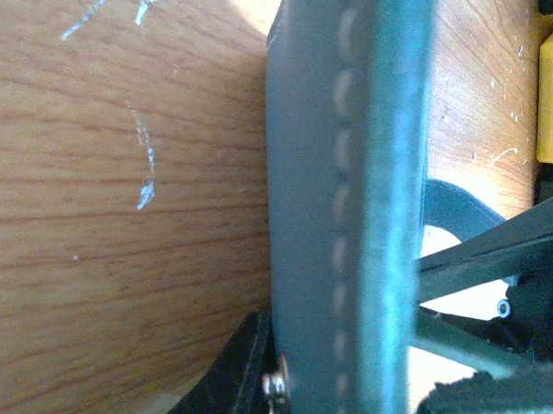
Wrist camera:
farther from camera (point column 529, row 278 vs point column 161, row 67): Point column 529, row 278.
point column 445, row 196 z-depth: 14 centimeters.
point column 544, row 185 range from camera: 32 centimeters.
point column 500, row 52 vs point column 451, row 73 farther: Point column 500, row 52.
